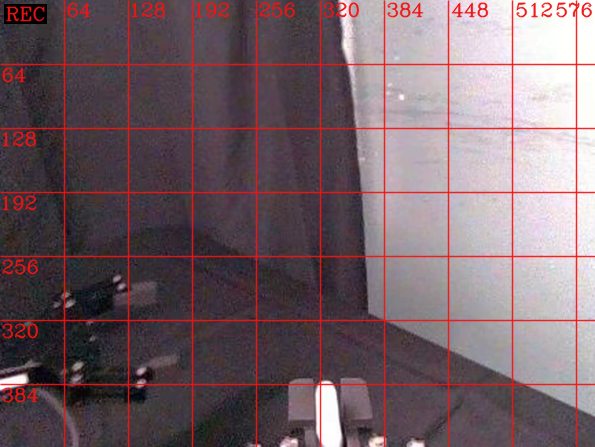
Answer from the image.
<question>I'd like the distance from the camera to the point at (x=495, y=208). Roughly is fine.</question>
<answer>78 centimeters</answer>
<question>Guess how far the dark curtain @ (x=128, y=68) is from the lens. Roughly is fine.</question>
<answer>78 centimeters</answer>
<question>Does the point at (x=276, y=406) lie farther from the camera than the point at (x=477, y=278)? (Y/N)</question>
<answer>N</answer>
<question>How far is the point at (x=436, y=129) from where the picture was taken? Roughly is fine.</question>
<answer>81 centimeters</answer>
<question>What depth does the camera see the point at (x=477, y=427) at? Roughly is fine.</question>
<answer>44 centimeters</answer>
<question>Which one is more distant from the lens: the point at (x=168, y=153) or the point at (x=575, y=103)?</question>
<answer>The point at (x=168, y=153)</answer>
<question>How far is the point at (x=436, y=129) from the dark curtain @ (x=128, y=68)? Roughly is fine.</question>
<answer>47 centimeters</answer>
